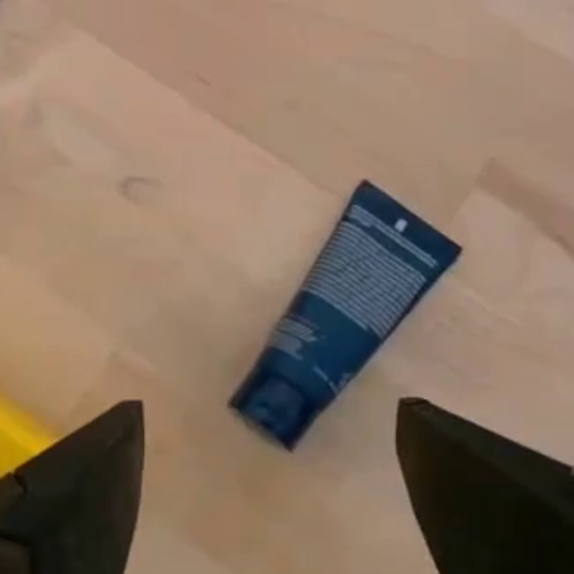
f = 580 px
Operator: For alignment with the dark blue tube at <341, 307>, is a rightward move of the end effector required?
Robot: yes
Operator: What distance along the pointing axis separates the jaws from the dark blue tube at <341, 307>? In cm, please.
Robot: Roughly 9.9 cm.
